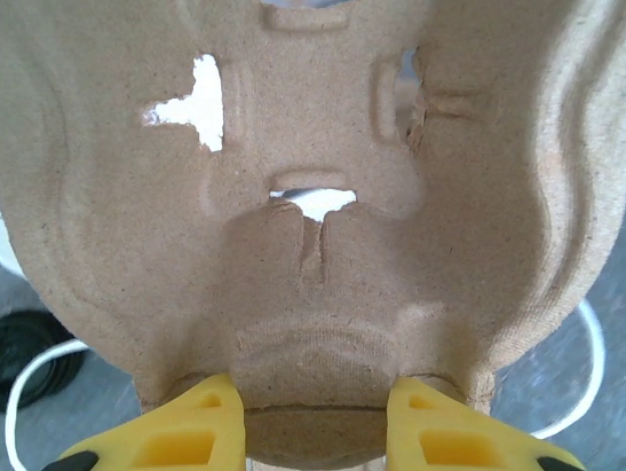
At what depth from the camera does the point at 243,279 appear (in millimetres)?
89

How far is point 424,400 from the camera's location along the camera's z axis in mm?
81

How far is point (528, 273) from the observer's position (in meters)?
0.076

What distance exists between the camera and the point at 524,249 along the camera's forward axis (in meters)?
0.076

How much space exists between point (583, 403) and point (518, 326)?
492 millimetres

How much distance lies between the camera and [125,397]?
1.512 feet

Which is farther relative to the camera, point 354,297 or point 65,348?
point 65,348

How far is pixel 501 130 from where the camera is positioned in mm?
76

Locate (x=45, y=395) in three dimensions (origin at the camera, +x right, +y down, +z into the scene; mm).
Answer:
(-251, 150, 415)

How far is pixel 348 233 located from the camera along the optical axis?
91mm

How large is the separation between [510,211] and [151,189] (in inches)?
2.58

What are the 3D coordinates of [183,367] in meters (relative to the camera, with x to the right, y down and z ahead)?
(-0.028, 0.028, 0.095)

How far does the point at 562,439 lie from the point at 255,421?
501 mm

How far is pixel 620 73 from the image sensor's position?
0.215 ft

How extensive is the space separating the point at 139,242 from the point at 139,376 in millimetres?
28

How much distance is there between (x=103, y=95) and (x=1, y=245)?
33.2 centimetres

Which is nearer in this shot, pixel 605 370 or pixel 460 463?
pixel 460 463

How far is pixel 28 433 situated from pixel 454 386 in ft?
1.648

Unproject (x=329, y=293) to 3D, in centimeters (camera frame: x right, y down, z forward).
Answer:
(0.3, 1.1, 8.4)

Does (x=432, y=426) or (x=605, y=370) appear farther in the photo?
(x=605, y=370)

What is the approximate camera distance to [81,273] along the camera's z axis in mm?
81
